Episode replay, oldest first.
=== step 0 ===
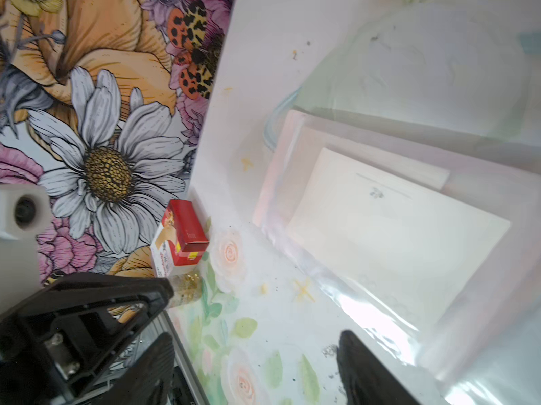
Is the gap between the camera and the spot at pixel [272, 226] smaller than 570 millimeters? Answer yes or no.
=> yes
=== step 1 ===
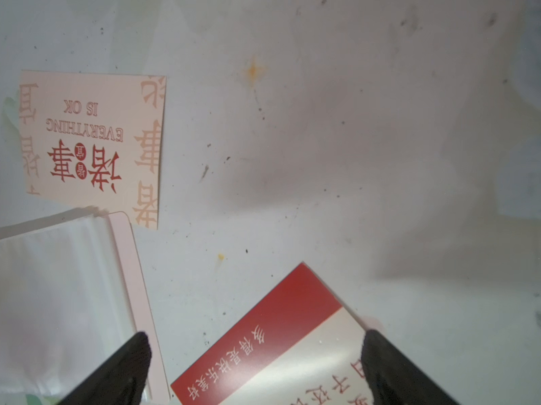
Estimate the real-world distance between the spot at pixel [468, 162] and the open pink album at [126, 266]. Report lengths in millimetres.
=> 222 millimeters
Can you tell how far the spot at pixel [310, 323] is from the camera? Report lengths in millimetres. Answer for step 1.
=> 137 millimeters
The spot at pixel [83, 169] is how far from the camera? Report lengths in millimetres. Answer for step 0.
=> 391 millimeters
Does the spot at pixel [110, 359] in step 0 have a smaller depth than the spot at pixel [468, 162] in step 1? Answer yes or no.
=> no
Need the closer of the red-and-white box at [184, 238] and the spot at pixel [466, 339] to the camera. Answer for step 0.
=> the spot at pixel [466, 339]
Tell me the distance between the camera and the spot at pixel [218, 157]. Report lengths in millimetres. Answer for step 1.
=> 142 millimeters
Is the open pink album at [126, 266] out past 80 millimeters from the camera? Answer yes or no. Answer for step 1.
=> yes
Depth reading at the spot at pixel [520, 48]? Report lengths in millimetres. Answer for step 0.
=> 166 millimeters
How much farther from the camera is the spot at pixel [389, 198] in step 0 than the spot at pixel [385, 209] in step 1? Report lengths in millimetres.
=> 75 millimeters
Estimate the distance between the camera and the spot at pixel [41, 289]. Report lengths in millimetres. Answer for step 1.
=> 191 millimeters
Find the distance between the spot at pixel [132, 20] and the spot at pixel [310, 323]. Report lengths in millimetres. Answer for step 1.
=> 215 millimeters
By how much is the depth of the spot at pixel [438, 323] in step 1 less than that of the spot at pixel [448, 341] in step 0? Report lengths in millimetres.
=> 46 millimeters
